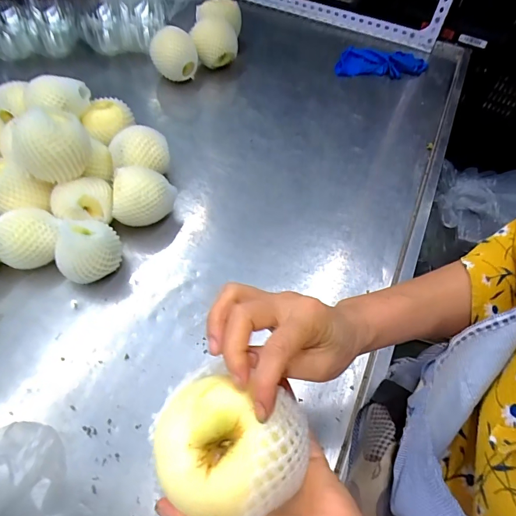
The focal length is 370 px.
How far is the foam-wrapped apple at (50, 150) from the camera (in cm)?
53.8
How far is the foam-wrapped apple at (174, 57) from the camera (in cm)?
86.3
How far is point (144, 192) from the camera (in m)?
0.551
